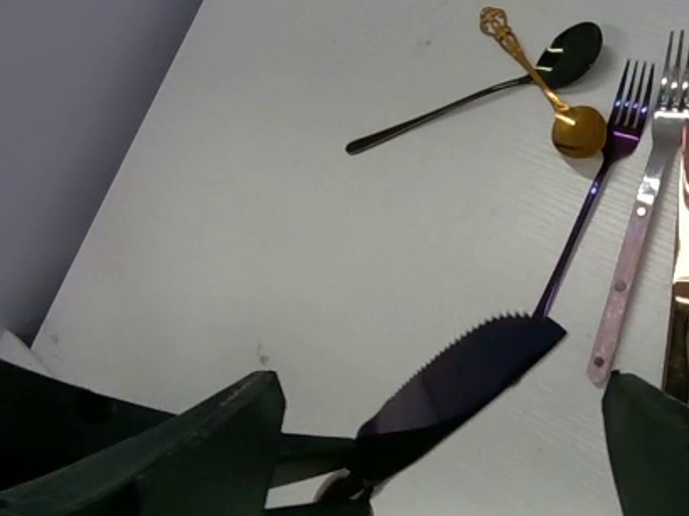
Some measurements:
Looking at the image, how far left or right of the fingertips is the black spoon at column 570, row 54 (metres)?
0.082 m to the right, approximately.
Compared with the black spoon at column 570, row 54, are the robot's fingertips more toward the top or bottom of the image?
The robot's fingertips are nearer the bottom of the image than the black spoon at column 570, row 54.
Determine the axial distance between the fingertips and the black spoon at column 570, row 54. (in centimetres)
Close to 31.1 cm.
